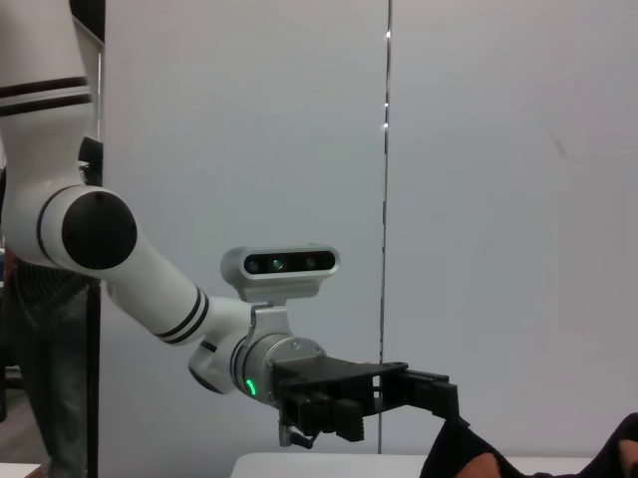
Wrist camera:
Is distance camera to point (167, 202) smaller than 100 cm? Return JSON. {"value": true}
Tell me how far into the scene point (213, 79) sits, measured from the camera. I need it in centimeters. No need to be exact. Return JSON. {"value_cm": 79}
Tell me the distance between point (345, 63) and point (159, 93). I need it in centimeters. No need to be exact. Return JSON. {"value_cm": 25}
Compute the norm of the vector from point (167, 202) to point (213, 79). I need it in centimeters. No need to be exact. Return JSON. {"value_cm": 17}
